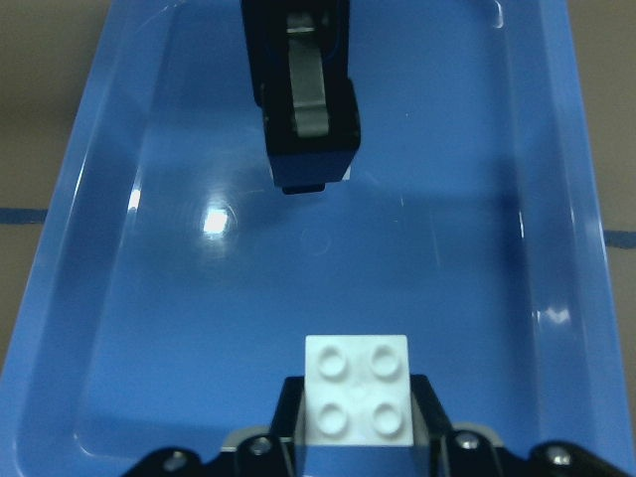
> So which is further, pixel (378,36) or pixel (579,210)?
pixel (378,36)
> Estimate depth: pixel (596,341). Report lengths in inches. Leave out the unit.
7.5
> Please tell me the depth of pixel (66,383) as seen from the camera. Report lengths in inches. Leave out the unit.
8.7
